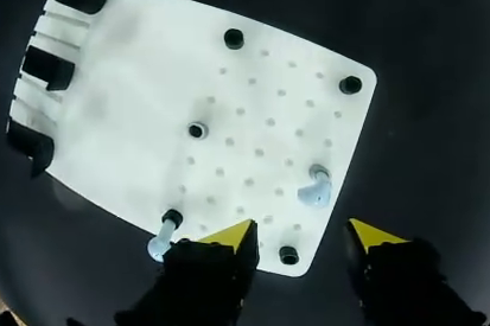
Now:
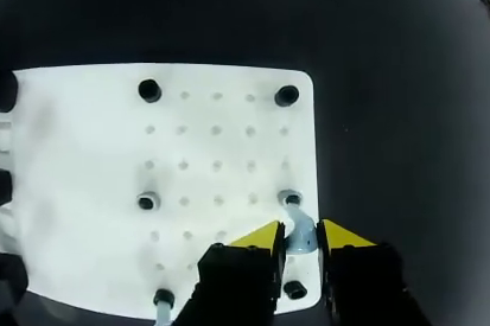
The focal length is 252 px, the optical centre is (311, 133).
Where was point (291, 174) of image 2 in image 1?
[329, 153]
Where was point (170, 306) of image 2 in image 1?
[175, 227]
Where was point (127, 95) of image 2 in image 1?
[212, 35]
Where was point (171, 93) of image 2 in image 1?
[252, 47]
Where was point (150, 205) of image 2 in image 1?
[198, 134]
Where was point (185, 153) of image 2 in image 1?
[246, 101]
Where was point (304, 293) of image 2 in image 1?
[295, 260]
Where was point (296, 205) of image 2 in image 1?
[323, 181]
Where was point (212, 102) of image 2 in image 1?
[286, 68]
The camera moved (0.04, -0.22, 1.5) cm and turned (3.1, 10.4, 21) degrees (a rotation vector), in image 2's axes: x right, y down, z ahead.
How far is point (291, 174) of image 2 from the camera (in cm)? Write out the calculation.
In image 1: (329, 153)
Lens distortion: small
With the camera's turn undone = (329, 153) rotated by (-3.1, -10.4, -21) degrees = (293, 167)
Shift in y = 167 - 174 = -7 px, too small to triangulate
Depth by eye: about 14.8 cm
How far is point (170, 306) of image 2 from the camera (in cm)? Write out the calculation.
In image 1: (175, 227)
Lens distortion: too large to triangulate
Depth by eye: about 9.6 cm
